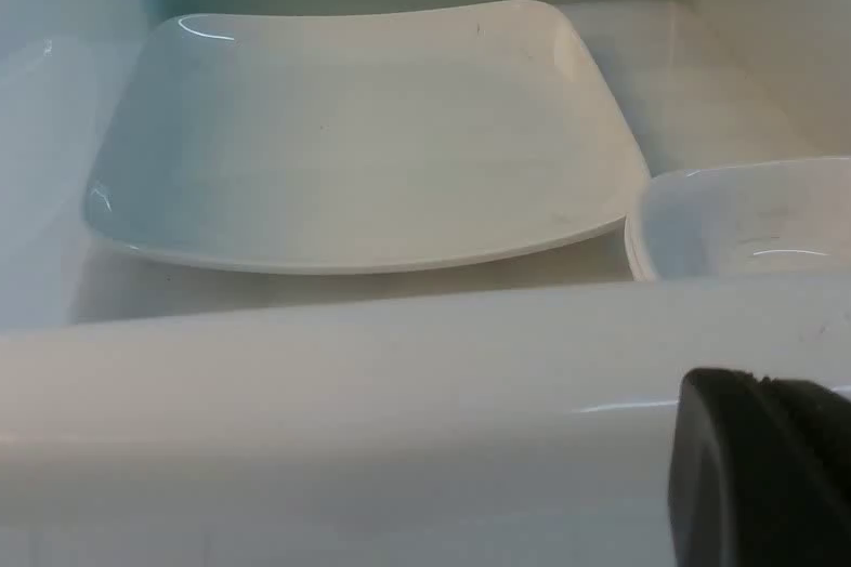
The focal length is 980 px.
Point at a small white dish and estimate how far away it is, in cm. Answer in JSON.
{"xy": [839, 211], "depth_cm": 36.0}
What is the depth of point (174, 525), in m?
0.140
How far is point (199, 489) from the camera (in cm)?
13.5
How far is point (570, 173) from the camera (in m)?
0.435
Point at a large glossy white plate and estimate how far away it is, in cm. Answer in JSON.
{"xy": [353, 143], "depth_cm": 46.6}
